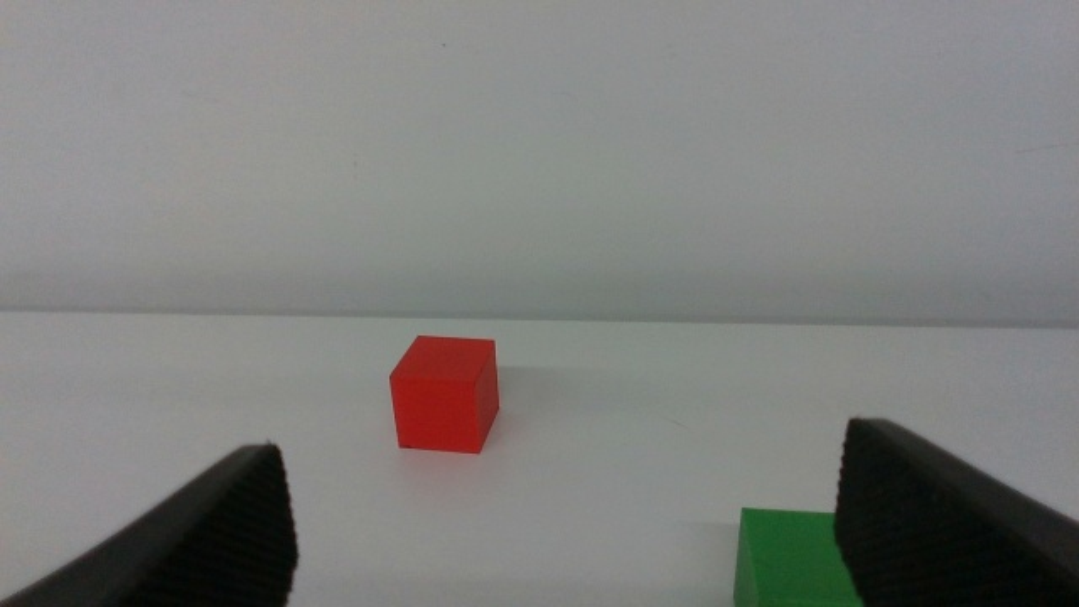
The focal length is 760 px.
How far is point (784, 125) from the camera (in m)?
0.586
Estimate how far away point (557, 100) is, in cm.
59.2
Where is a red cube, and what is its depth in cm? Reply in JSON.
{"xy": [444, 378], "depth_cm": 42.2}
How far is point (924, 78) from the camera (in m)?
0.563
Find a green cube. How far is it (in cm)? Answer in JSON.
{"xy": [793, 574], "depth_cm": 28.5}
